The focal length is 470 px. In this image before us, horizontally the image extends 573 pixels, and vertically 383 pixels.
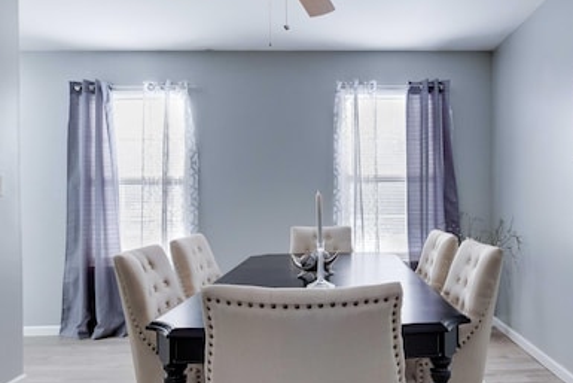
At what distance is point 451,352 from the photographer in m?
1.23

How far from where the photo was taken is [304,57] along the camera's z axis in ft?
13.8

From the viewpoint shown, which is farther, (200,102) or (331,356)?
(200,102)

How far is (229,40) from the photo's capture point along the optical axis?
399cm

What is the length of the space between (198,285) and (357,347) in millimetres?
1588

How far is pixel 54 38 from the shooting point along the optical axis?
410 cm

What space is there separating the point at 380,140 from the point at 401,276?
2304 mm

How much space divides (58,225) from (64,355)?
118cm

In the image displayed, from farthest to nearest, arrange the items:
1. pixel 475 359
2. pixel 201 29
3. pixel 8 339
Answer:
1. pixel 201 29
2. pixel 8 339
3. pixel 475 359

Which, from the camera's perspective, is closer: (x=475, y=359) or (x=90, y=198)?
(x=475, y=359)

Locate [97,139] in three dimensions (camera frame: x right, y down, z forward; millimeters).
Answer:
(-1555, -430, 4267)

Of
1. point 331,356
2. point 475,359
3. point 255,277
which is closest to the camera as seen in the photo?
point 331,356

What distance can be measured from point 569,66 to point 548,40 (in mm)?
388

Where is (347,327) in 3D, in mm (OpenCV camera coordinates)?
(134, 293, 992)

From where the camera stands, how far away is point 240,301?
1011mm

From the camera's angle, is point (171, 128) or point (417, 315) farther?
point (171, 128)

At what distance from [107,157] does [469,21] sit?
3.15 metres

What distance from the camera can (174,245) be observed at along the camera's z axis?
2439 millimetres

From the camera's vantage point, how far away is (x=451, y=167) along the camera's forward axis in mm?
3944

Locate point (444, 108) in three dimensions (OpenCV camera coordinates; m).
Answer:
(1.38, -0.73, 3.96)

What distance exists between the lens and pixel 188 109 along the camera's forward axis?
13.9ft

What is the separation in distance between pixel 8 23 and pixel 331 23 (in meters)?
2.06

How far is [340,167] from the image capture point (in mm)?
4098
